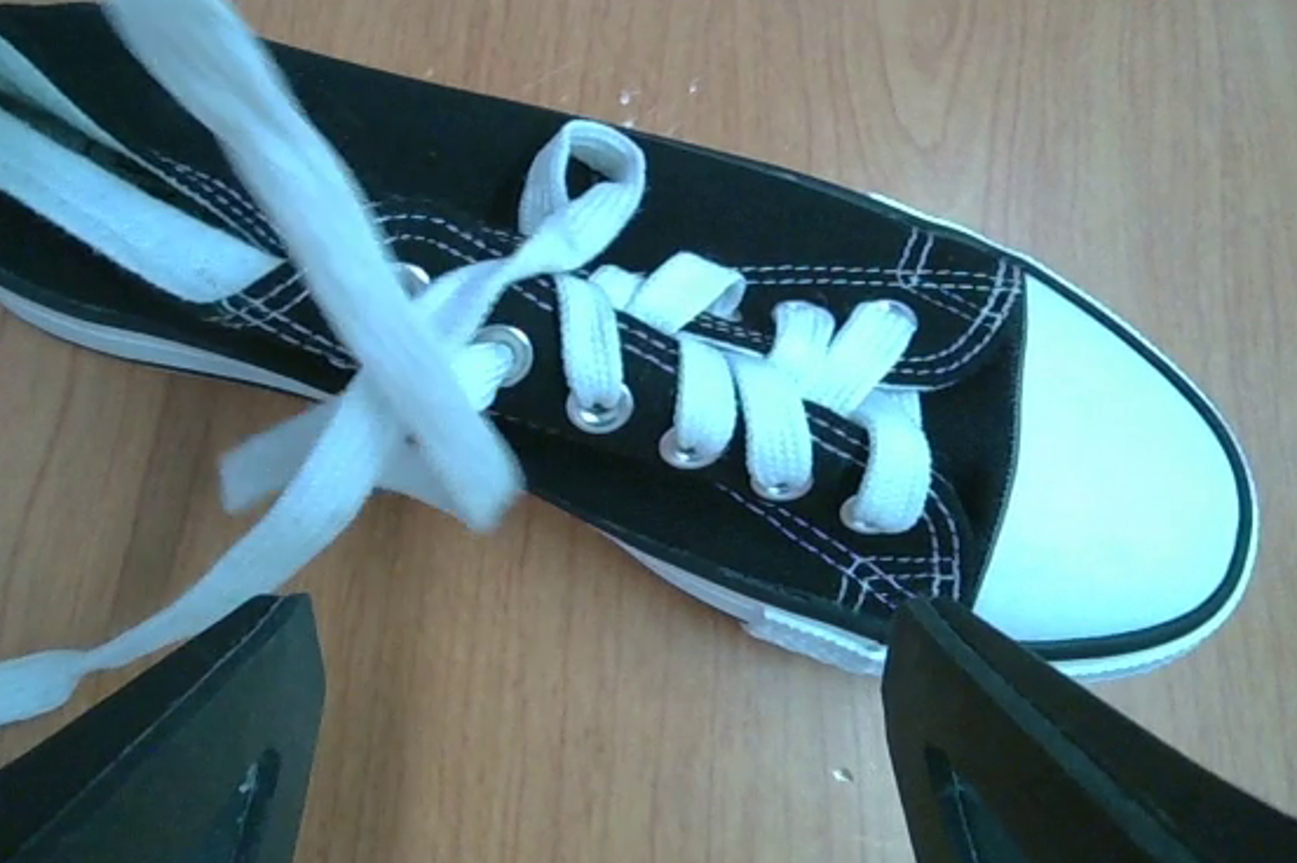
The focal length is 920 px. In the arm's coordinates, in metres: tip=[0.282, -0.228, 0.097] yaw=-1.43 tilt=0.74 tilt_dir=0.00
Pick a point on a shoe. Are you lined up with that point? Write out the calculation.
Shoe: pixel (833, 409)
Where the gripper would land if lowered vertically: (545, 635)
Error right in the picture ≈ 0.041 m
Error up in the picture ≈ 0.036 m
Picture right, in the arm's axes = (cos(yaw), sin(yaw)) = (cos(-1.43), sin(-1.43)) = (0.140, -0.990)
Picture up, in the arm's axes = (-sin(yaw), cos(yaw)) = (0.990, 0.140)
Move = error right × picture right + error up × picture up = 0.041 × (0.140, -0.990) + 0.036 × (0.990, 0.140) = (0.041, -0.036) m
Goal = tip + move = (0.282, -0.228) + (0.041, -0.036) = (0.323, -0.264) m
Distance to move = √(0.041² + (-0.036)²) = 0.055 m
Lined up (within 0.02 m)? 0.055 ≥ 0.02, so no
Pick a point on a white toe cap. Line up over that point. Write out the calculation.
White toe cap: pixel (1126, 498)
Where the gripper would land if lowered vertically: (545, 635)
Error right in the picture ≈ 0.095 m
Error up in the picture ≈ 0.023 m
Picture right, in the arm's axes = (cos(yaw), sin(yaw)) = (cos(-1.43), sin(-1.43)) = (0.140, -0.990)
Picture up, in the arm's axes = (-sin(yaw), cos(yaw)) = (0.990, 0.140)
Move = error right × picture right + error up × picture up = 0.095 × (0.140, -0.990) + 0.023 × (0.990, 0.140) = (0.036, -0.091) m
Goal = tip + move = (0.282, -0.228) + (0.036, -0.091) = (0.318, -0.319) m
Distance to move = √(0.036² + (-0.091)²) = 0.098 m
Lined up before moving (within 0.02 m)? 0.098 ≥ 0.02, so no
